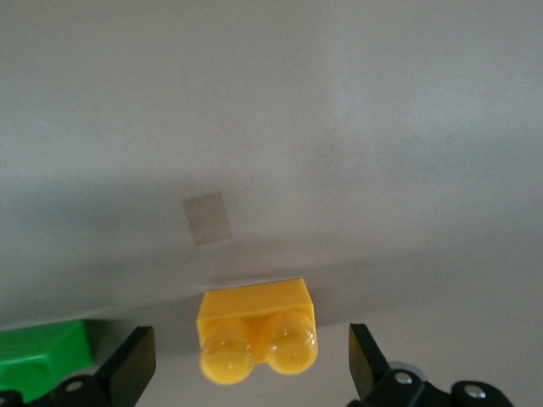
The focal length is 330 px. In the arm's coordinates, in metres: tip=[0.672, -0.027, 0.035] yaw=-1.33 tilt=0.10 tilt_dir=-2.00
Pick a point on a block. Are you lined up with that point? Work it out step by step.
Block: at (249, 326)
Spot straight below the gripper: (253, 328)
Gap right in the picture ≈ -0.001 m
Gap up in the picture ≈ -0.001 m
Picture right, in the arm's axes = (cos(yaw), sin(yaw)) = (cos(-1.33), sin(-1.33)) = (0.238, -0.971)
Picture up, in the arm's axes = (-sin(yaw), cos(yaw)) = (0.971, 0.238)
Move = gap right · picture right + gap up · picture up = -0.001 · (0.238, -0.971) + (-0.001) · (0.971, 0.238) = (-0.001, 0.001) m
New position = tip + move = (0.672, -0.027) + (-0.001, 0.001) = (0.671, -0.026) m
Length of the move = √((-0.001)² + 0.001²) = 0.001 m
Lined up (within 0.02 m)? 0.001 < 0.02, so yes
